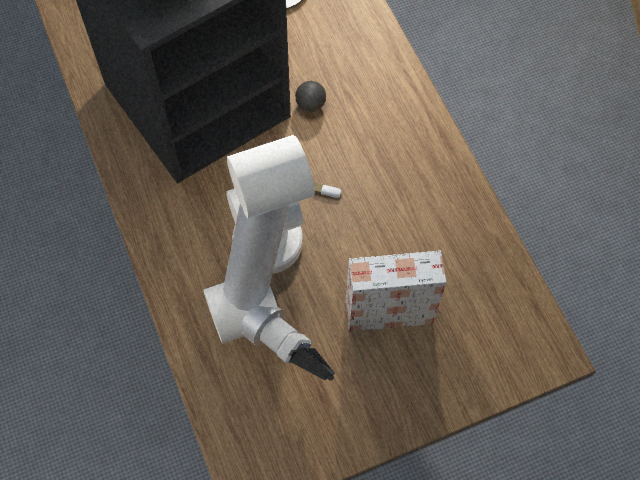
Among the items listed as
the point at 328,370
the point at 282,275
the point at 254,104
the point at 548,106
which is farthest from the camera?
the point at 548,106

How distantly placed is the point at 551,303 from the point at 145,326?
4.187ft

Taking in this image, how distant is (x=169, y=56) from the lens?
69.11 inches

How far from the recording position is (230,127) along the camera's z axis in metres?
2.039

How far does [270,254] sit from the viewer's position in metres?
1.651

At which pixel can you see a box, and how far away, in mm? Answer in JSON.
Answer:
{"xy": [394, 290], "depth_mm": 1687}

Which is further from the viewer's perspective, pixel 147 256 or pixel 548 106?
pixel 548 106

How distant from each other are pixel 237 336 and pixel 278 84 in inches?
21.40

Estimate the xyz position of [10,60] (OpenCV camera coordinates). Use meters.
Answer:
(-1.008, -0.585, 3.115)

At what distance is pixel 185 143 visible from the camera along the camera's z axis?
202.1cm

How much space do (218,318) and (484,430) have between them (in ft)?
3.749

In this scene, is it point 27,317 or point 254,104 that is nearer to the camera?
point 254,104

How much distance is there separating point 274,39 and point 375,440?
0.783m

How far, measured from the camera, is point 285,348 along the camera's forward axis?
1.708 metres

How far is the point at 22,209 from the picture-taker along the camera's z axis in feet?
9.460

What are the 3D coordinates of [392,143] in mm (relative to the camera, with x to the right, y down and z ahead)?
(155, -206, 2041)

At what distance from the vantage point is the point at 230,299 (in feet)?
5.672

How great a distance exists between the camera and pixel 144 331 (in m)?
2.719
